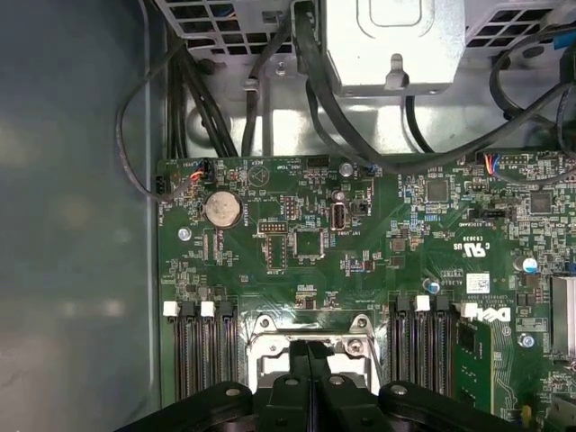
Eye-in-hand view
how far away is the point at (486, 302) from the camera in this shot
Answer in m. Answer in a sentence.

It's roughly 0.20 m from the lens.

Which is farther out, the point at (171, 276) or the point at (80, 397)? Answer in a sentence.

That would be the point at (171, 276).

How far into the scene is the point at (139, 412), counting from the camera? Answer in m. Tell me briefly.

About 0.19 m.

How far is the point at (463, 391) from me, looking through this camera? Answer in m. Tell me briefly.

Estimated at 0.19 m.

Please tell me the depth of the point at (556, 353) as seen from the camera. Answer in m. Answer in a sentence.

It's roughly 0.20 m from the lens.

